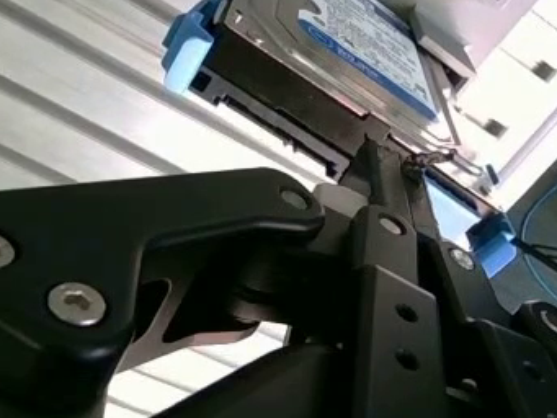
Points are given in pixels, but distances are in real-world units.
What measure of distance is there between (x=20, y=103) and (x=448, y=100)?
0.229 metres

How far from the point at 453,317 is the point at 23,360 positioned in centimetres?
6.5

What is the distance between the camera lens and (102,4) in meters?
0.324

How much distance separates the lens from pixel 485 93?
338 millimetres

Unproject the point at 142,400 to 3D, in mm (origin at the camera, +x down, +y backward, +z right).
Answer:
(140, -476, -98)

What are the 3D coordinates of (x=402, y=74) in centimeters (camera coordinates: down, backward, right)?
(-4.9, -23.3, 4.5)

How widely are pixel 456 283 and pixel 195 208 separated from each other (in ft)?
0.155

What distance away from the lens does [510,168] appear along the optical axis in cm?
36.1

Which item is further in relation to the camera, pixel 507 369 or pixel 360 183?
pixel 360 183

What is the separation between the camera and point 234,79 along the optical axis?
17.7 centimetres

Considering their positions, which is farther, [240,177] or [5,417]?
[240,177]

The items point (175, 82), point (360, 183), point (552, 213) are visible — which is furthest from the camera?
point (552, 213)

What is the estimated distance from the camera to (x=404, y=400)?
0.248 feet

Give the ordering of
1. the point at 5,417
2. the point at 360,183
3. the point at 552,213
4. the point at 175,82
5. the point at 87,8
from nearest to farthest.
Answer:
1. the point at 5,417
2. the point at 360,183
3. the point at 175,82
4. the point at 87,8
5. the point at 552,213

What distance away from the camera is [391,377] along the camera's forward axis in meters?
0.079

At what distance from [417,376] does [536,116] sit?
29.9 centimetres

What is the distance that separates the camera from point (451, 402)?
0.088 metres

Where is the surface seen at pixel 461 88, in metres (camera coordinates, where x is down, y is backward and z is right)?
(-0.055, -0.289, 0.083)

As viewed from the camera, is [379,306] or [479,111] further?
[479,111]

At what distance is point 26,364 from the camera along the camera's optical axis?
7.0cm

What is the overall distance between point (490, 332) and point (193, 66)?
0.104 m

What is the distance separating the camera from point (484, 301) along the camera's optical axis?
0.363 feet
